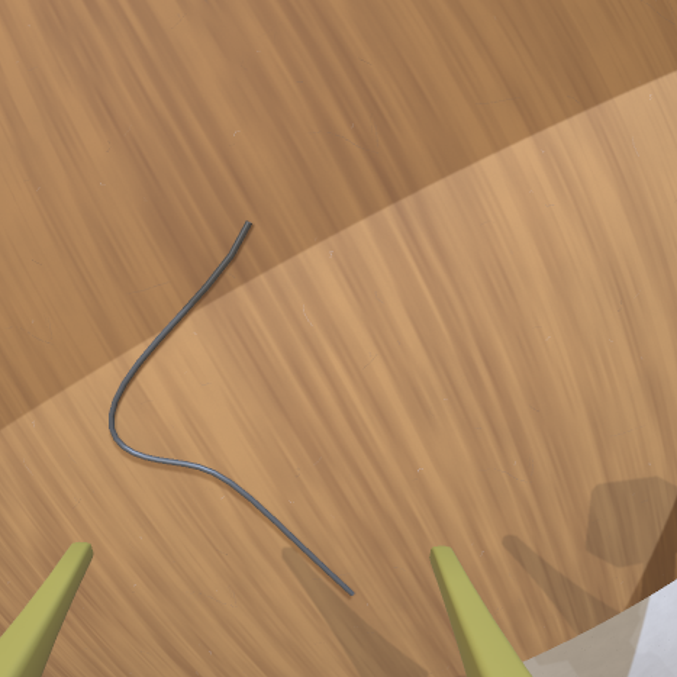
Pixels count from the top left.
The surface at (183, 12) is positioned to the gripper's left.
Lining the jaws up with the surface at (474, 65) requires a translation of 3.6 inches right and 6.3 inches up.
To be in line with the surface at (57, 215), the fingertips should slide 4.1 inches left.
To be level with the surface at (57, 215), the gripper must still advance 4.8 inches.
Relative to where the jaws point in the wrist view, the surface at (57, 215) is 3.7 inches up.
In the gripper frame, the vertical correction needed to align with the surface at (183, 12) is 7.4 inches up.
